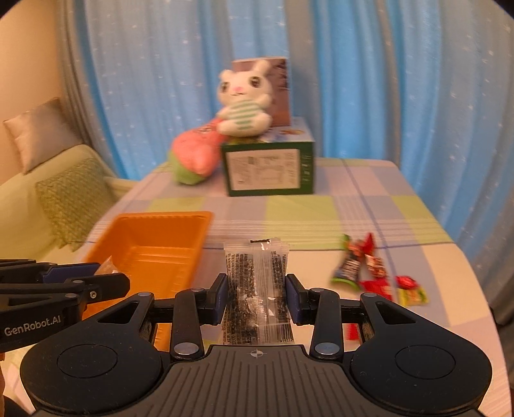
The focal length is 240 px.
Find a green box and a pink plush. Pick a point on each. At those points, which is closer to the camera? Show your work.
Green box: pixel (273, 162), depth ≈ 50.7 cm
Pink plush: pixel (195, 148), depth ≈ 58.0 cm
Compare the depths: 50.7 < 58.0
Closer to the camera: green box
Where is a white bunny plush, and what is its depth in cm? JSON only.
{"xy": [243, 91], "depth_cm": 46.6}
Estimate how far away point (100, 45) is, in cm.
81.3
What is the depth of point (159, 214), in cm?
42.0
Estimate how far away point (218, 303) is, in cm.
9.9
